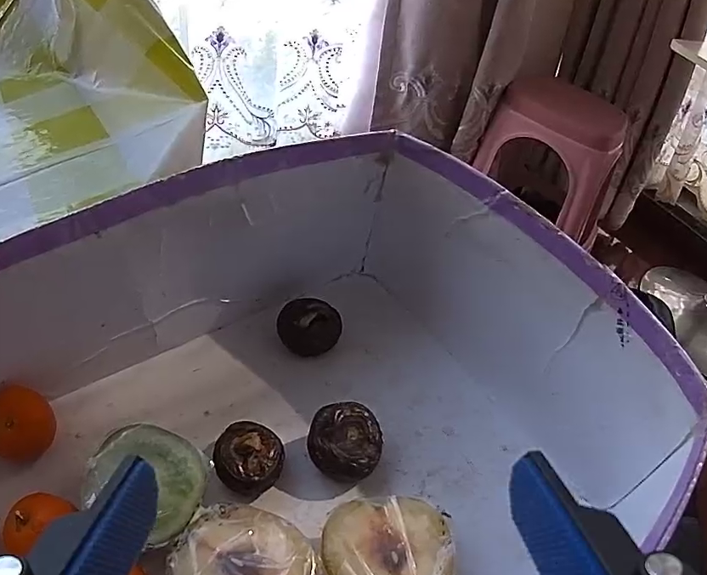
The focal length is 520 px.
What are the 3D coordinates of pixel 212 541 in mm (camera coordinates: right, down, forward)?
(-61, 110, 204)

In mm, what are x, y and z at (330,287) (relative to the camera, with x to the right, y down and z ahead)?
(-16, 0, 367)

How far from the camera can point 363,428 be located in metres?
0.266

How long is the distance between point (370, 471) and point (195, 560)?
0.333 ft

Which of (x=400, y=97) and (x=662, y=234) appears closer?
(x=400, y=97)

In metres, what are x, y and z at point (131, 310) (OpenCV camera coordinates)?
(-0.123, 0.011, 0.273)

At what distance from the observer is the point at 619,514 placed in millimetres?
234

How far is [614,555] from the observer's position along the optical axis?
2.84 inches

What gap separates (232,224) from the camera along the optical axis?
28.3cm

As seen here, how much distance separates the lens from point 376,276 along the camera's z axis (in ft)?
1.227

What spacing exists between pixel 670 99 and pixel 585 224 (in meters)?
0.498

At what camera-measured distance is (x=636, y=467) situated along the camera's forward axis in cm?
23.4

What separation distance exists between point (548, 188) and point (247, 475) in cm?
145.4

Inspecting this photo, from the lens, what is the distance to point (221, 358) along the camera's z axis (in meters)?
0.311

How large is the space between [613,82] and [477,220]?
1.268m

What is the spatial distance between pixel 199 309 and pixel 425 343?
146 mm

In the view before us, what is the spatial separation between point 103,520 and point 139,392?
218mm

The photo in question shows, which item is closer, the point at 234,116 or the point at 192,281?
the point at 192,281

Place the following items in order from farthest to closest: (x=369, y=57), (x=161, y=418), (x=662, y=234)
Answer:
(x=662, y=234) > (x=369, y=57) > (x=161, y=418)

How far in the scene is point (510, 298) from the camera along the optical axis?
11.52 inches

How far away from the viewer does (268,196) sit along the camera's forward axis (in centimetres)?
28.6

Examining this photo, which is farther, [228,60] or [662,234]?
[662,234]

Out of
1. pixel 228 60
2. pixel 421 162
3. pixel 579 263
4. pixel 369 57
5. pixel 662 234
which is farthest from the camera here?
pixel 662 234
